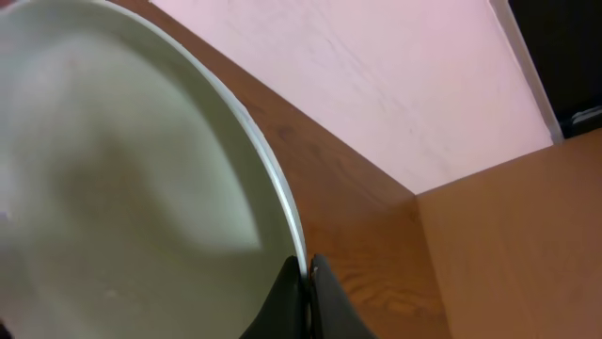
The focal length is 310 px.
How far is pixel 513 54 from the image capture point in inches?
20.79

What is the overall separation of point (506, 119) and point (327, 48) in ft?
1.479

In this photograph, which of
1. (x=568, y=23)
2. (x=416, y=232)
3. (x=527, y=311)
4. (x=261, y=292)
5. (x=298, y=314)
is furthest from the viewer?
(x=416, y=232)

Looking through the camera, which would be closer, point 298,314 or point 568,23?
point 298,314

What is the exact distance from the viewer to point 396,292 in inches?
24.53

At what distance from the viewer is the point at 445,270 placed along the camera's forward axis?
0.802 m

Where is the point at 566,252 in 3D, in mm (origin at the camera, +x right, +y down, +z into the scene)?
(574, 181, 647)

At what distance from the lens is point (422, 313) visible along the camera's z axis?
0.668 meters

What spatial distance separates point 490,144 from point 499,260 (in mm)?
281

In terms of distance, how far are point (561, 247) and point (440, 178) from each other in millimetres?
306

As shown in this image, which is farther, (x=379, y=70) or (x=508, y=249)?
(x=508, y=249)

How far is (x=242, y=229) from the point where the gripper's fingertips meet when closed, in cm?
3.0

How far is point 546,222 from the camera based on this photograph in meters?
0.692

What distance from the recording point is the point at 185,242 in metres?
0.122

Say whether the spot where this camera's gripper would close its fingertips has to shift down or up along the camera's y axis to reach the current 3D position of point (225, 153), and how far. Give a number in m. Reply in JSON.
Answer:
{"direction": "up", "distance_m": 0.040}

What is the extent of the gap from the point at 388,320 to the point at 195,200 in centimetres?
55.8

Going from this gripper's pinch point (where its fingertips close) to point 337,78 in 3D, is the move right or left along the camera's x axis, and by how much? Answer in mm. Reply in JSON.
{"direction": "right", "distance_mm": 71}

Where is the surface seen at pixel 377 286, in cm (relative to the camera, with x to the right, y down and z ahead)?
(15.1, 22.6, 58.0)

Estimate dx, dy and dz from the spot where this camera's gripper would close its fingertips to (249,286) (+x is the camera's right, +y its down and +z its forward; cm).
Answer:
(-1.8, 1.0, 2.1)

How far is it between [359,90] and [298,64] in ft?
0.441

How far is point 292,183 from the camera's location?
20.51 inches

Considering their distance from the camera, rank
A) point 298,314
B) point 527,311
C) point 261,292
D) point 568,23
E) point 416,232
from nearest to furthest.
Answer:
point 298,314 → point 261,292 → point 568,23 → point 527,311 → point 416,232

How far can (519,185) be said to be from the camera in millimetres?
766

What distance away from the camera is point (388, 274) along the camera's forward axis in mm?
629

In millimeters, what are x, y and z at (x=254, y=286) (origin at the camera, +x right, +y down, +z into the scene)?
(-17, 45, 115)

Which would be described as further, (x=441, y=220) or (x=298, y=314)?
(x=441, y=220)

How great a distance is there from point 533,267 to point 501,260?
0.204 ft
